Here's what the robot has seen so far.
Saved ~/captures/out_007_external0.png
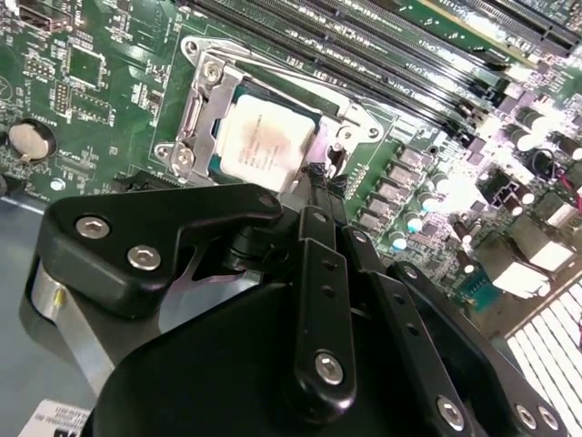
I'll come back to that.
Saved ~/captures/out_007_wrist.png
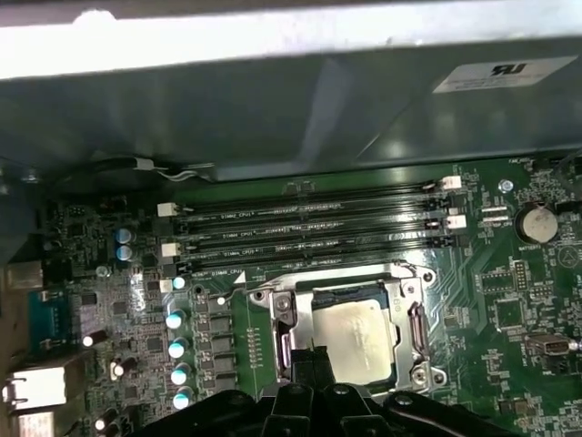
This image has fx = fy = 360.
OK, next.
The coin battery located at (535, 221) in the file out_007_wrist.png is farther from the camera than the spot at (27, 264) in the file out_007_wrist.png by 32 millimetres.
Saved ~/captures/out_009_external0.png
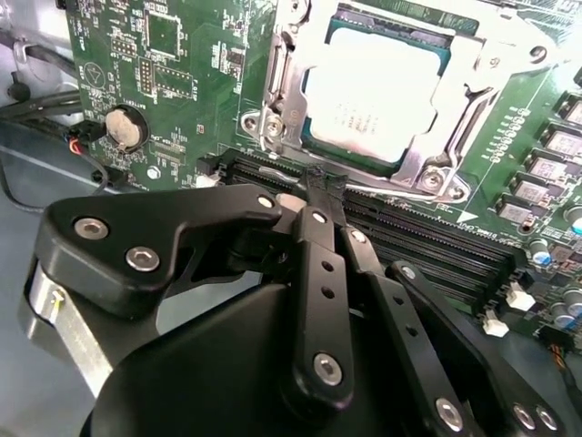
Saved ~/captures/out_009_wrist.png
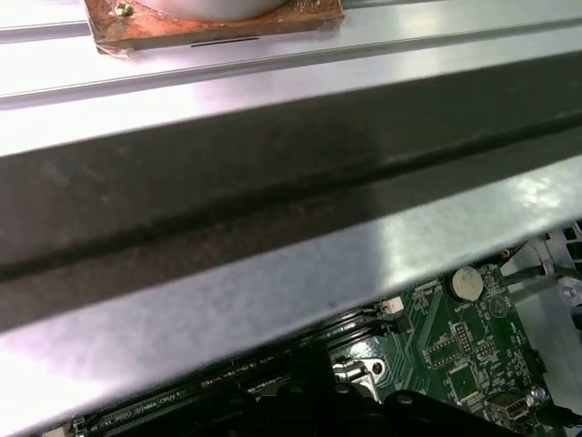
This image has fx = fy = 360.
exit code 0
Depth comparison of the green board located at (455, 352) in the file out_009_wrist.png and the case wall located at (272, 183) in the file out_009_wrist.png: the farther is the green board.
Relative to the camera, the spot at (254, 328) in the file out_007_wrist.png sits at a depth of 195 millimetres.
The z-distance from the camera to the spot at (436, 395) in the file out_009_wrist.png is 186 millimetres.
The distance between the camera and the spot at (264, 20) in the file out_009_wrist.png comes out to 223 millimetres.
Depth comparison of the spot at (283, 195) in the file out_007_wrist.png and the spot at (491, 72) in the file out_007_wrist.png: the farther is the spot at (283, 195) in the file out_007_wrist.png.
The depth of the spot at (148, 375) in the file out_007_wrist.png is 191 millimetres.
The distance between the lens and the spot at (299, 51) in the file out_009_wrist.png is 235 millimetres.
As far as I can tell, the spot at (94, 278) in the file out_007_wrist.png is 193 millimetres from the camera.
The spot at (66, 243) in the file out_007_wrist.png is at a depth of 193 millimetres.
